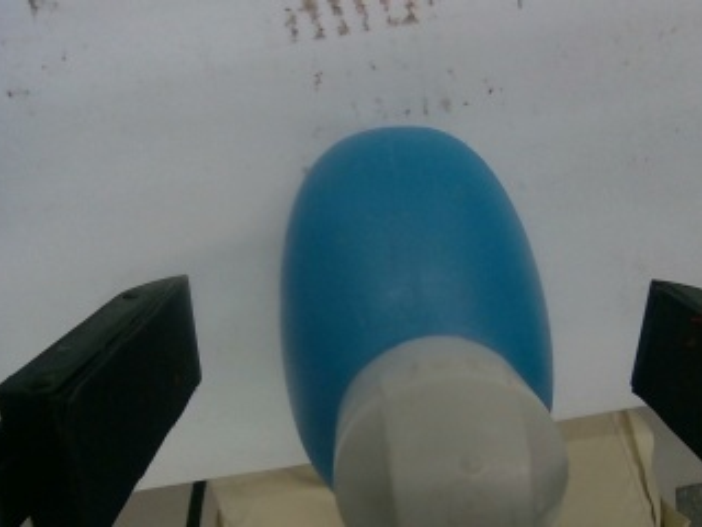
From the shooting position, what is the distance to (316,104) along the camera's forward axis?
9.77 inches

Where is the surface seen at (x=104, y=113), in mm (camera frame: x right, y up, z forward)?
(-126, 77, 247)

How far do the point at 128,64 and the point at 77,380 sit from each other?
22.6 cm

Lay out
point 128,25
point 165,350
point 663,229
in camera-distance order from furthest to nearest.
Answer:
point 663,229 > point 128,25 > point 165,350

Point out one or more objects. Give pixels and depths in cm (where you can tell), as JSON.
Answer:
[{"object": "blue bottle", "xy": [411, 288]}, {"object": "bench", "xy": [613, 132], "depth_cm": 25.2}]

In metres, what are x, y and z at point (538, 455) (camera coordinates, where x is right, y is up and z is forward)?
(0.025, -0.026, 0.063)

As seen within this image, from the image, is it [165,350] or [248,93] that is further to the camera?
[248,93]

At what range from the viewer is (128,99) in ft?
0.806

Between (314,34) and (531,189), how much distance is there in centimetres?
14.1

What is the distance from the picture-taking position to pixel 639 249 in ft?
0.875

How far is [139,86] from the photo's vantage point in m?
0.244

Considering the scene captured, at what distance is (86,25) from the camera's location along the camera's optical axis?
0.238 metres

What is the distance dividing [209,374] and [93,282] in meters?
0.081

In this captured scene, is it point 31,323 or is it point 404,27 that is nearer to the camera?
point 404,27

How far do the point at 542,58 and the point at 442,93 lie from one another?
5.6 centimetres

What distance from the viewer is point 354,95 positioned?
0.811 feet

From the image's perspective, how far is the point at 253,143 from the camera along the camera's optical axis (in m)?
0.252

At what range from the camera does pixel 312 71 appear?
24.5 centimetres
